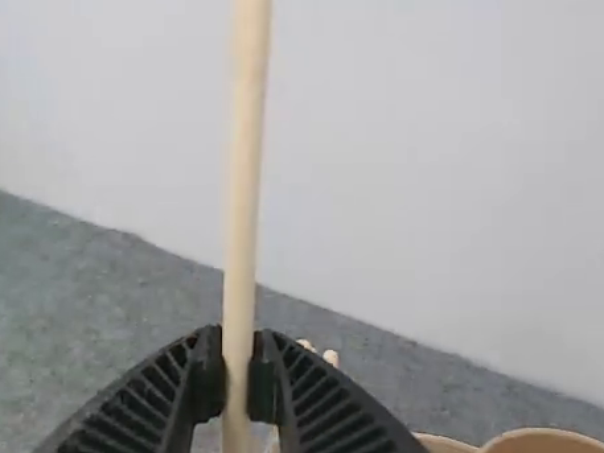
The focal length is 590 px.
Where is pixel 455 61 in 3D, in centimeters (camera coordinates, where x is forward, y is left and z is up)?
(40.4, -10.3, 11.1)

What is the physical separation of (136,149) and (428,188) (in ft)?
0.841

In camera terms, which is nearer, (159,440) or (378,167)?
(159,440)

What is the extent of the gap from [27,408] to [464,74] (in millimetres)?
371

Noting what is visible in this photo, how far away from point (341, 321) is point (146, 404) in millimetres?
425

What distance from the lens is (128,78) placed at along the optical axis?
49.5cm

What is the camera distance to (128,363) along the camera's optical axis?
17.41 inches

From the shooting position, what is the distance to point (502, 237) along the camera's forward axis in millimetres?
448

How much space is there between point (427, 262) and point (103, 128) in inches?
11.97

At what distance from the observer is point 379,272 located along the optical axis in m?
0.497

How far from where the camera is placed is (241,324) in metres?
0.119

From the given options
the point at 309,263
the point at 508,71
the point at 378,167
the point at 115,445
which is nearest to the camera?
the point at 115,445

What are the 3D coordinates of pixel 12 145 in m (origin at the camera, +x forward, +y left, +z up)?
(0.574, 0.282, 0.079)

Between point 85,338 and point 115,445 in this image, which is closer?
point 115,445

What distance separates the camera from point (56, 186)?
1.900ft

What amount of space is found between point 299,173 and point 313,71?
83 mm

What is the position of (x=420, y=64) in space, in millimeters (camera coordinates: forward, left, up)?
(411, -81, 111)

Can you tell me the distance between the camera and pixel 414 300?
499mm

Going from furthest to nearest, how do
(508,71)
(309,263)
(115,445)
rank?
(309,263) > (508,71) > (115,445)

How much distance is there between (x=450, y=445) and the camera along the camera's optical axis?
22.8cm

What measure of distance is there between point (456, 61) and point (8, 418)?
381mm

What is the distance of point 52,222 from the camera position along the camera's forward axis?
567 mm

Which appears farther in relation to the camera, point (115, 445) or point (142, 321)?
point (142, 321)
